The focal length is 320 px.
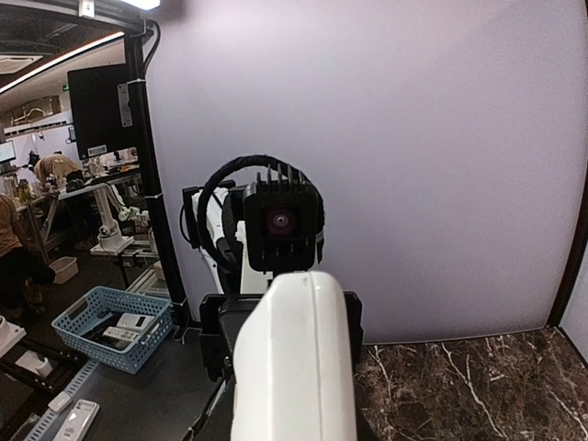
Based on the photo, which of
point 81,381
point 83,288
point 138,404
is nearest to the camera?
point 138,404

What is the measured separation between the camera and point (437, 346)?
2.057 feet

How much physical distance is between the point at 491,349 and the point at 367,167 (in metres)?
0.510

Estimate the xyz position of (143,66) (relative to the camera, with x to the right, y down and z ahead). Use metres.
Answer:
(-0.297, -0.324, 0.560)

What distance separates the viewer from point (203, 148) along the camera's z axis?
0.615m

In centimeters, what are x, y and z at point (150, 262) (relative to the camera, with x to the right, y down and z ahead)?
(-53.0, 16.1, 114.9)

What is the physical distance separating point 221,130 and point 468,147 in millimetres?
488

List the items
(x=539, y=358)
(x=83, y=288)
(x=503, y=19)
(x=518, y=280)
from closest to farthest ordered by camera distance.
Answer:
(x=503, y=19) → (x=539, y=358) → (x=518, y=280) → (x=83, y=288)

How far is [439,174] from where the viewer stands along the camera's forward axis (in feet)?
1.840

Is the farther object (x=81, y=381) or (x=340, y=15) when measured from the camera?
(x=81, y=381)

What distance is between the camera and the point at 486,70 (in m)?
0.473

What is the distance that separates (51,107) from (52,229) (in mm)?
1833

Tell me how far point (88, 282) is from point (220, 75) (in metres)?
2.652

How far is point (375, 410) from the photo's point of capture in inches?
19.72

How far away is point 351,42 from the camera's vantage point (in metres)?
0.501

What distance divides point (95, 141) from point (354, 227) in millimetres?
654

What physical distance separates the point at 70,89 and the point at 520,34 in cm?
100.6

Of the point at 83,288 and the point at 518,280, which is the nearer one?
the point at 518,280

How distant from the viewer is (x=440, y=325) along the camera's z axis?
26.57 inches

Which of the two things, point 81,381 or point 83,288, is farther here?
point 83,288

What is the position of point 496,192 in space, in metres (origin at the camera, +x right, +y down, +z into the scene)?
(0.439, -0.060, 0.553)

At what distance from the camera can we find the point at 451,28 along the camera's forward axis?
0.458 m

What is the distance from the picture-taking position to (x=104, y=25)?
41.9 cm
